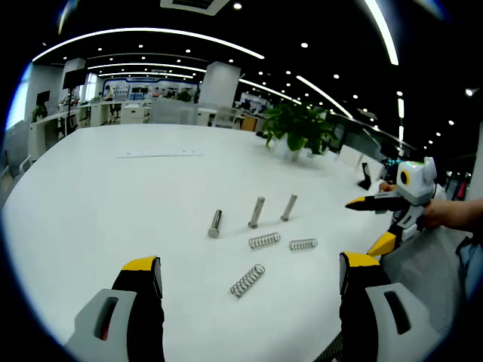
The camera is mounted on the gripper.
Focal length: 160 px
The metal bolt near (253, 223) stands 2 in high.
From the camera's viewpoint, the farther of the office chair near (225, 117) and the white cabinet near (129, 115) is the office chair.
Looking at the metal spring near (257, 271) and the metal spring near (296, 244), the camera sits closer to the metal spring near (257, 271).
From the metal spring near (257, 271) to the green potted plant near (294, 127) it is 24 in.
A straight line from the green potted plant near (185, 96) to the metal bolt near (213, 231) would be 125 in long.
